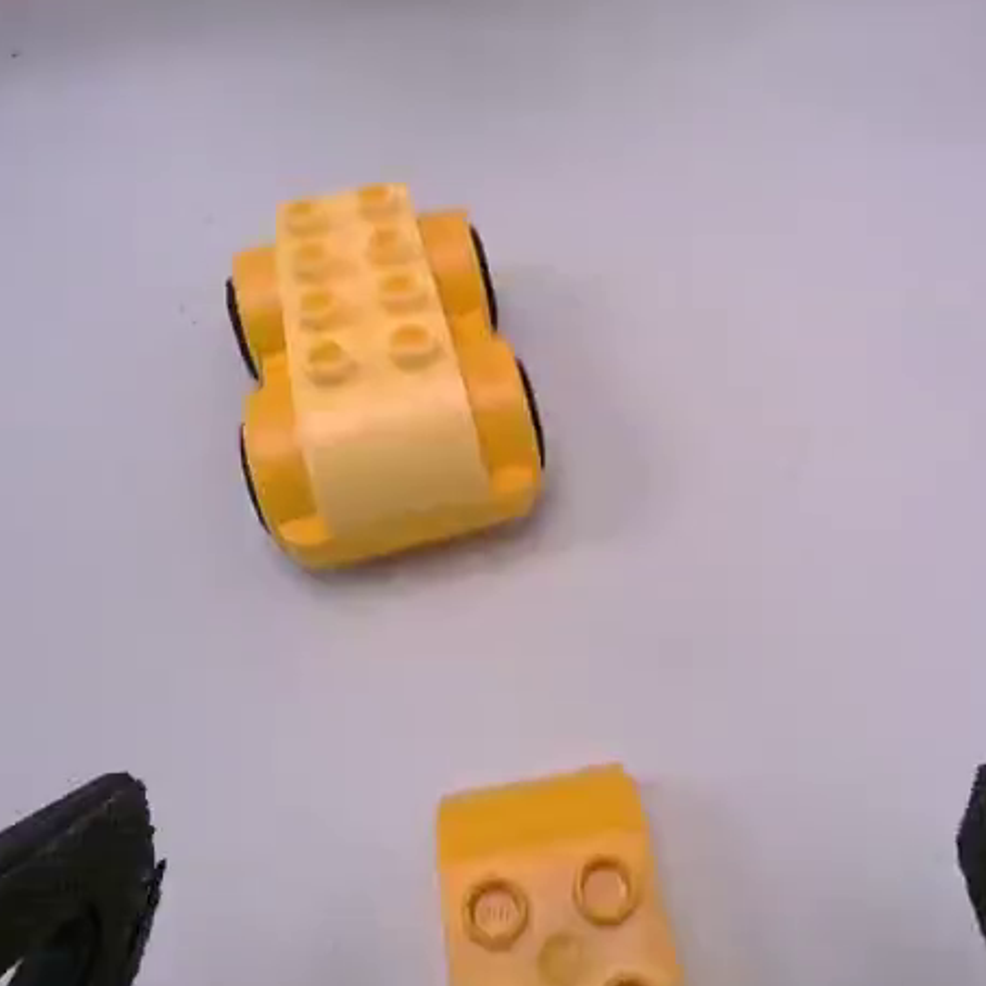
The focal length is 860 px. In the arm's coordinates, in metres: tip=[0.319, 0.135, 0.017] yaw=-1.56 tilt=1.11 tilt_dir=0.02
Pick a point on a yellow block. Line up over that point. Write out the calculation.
Yellow block: pixel (557, 928)
Going straight down, the gripper lands at: (569, 898)
Gap right in the image ≈ -0.002 m
Gap up in the image ≈ -0.004 m
Image right, in the arm's axes = (cos(yaw), sin(yaw)) = (cos(-1.56), sin(-1.56)) = (0.011, -1.000)
Image up, in the arm's axes = (-sin(yaw), cos(yaw)) = (1.000, 0.011)
Move = gap right * image right + gap up * image up = -0.002 * (0.011, -1.000) + (-0.004) * (1.000, 0.011) = (-0.004, 0.002) m
Target = tip + move = (0.319, 0.135) + (-0.004, 0.002) = (0.315, 0.137) m
Distance to move = sqrt((-0.004)^2 + 0.002^2) = 0.004 m
Already lined up (within 0.02 m)? 0.004 < 0.02, so yes
